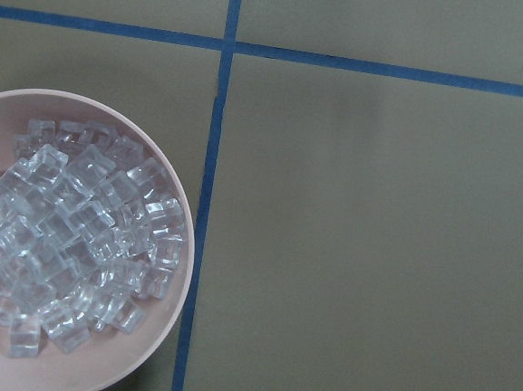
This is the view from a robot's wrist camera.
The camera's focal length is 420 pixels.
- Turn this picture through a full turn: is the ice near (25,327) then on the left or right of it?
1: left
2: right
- 1
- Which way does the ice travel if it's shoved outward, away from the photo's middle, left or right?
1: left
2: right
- 1
